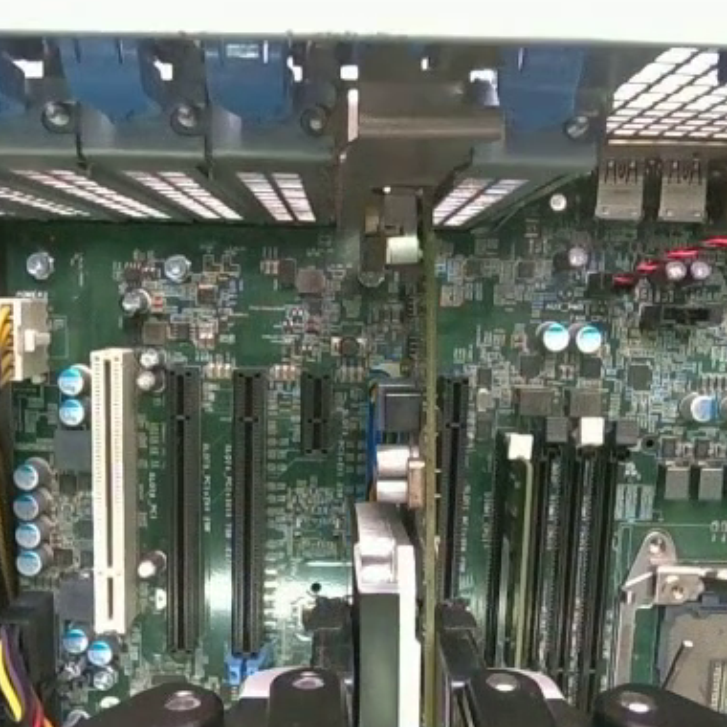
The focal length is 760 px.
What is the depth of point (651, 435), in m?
0.233
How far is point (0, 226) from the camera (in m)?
0.227
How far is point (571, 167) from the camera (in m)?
0.120
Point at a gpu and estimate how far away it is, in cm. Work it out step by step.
Pixel: (387, 584)
Endpoints: (354, 664), (419, 664)
Size in the image = 419 − 354 = 65 px
Physical size ≈ 1.2 cm
Depth = focal length × physical size / size in the image = 760 × 1.2 / 65 = 14.0 cm
